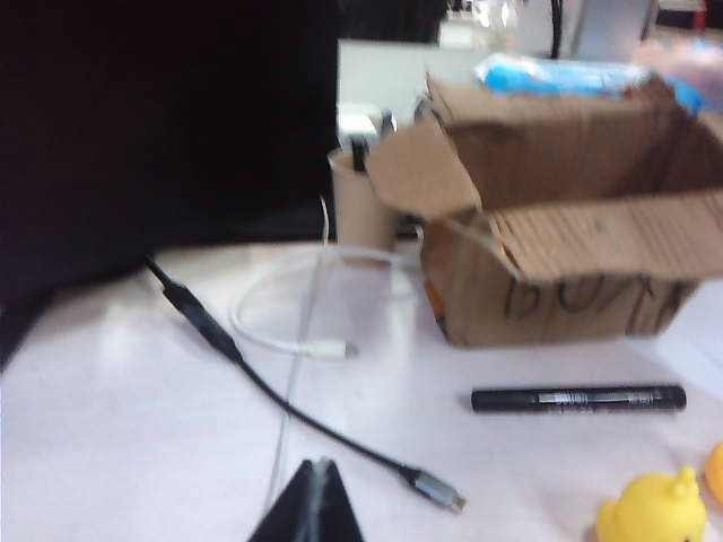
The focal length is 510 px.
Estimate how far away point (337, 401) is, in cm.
32.9
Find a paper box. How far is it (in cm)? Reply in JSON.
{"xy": [571, 209], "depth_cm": 29.5}
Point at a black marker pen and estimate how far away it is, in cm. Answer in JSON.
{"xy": [616, 398], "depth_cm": 32.9}
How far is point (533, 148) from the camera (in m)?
0.390
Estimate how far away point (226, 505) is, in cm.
26.1
